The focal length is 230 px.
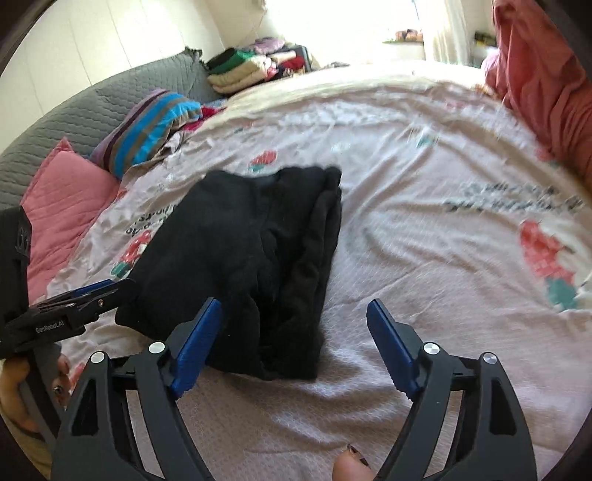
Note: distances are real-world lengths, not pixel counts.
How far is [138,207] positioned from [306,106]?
51.9cm

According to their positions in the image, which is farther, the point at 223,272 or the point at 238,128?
the point at 238,128

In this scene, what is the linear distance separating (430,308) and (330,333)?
0.253 ft

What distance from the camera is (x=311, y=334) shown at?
0.133 meters

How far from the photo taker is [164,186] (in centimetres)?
47.9

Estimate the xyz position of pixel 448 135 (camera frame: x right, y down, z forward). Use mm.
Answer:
(263, -183, 289)

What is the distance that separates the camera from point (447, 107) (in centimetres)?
36.7

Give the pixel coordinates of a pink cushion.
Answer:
(62, 199)

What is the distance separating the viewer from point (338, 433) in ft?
0.330

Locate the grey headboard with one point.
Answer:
[92,107]

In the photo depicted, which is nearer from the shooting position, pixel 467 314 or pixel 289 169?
pixel 467 314

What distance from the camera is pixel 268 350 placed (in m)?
0.128

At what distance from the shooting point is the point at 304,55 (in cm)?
177.7

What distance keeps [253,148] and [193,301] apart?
1.299ft

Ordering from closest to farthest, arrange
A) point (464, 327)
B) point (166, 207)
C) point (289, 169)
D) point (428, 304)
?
point (464, 327) → point (428, 304) → point (289, 169) → point (166, 207)

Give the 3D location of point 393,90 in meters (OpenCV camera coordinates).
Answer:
(0.274, -0.423, 0.478)

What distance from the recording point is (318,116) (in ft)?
1.569

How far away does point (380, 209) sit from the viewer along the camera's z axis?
23.2 centimetres

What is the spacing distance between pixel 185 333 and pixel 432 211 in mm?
237
